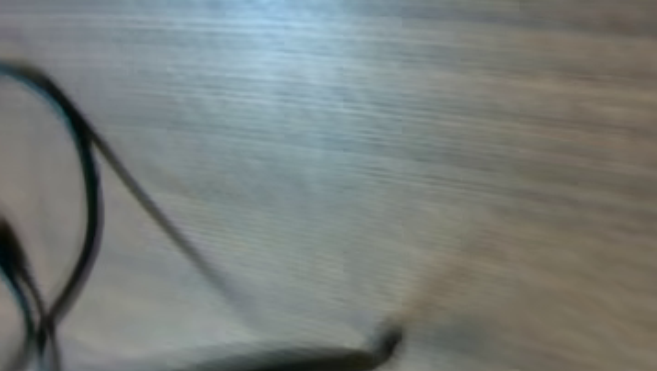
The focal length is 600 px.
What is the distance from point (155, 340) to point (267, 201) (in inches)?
3.45

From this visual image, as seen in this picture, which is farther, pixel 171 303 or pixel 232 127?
pixel 171 303

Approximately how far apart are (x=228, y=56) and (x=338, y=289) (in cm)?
8.6

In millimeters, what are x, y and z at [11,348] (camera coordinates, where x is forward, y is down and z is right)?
(301, 79, -152)

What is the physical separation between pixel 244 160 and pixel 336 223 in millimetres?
40

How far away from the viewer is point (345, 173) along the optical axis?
0.193m

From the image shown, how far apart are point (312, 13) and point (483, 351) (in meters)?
0.117

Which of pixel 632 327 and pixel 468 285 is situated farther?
pixel 468 285

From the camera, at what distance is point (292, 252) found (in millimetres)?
209

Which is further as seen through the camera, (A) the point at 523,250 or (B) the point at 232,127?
(B) the point at 232,127

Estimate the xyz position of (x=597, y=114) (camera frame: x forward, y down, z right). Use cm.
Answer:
(15.2, -1.9, 7.1)

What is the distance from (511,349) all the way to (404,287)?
3.9 centimetres

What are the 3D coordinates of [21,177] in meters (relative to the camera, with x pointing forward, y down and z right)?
(0.271, -0.003, -0.131)

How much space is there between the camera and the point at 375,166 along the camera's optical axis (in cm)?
18.7

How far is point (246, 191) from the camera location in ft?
0.700

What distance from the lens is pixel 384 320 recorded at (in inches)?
7.70

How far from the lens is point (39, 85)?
0.835ft

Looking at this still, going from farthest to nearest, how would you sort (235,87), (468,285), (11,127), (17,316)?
(17,316) → (11,127) → (235,87) → (468,285)

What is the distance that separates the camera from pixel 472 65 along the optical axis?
166mm

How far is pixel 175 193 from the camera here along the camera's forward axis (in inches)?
9.05

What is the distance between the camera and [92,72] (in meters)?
0.239

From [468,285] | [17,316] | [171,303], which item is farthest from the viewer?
[17,316]

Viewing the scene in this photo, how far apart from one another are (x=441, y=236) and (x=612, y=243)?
0.050m
